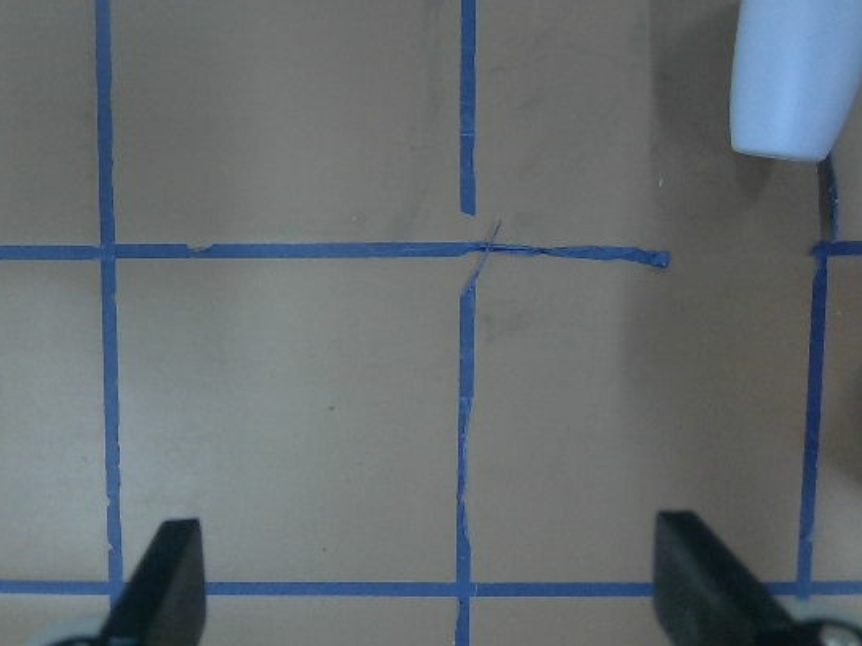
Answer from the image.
What is the lateral distance, with direction, from the gripper tips to the cup located at (x=806, y=19)?

Something like 235 millimetres to the right.

How much more must the gripper move forward for its fingers to be level with the cup located at (x=806, y=19)?

Close to 282 millimetres.

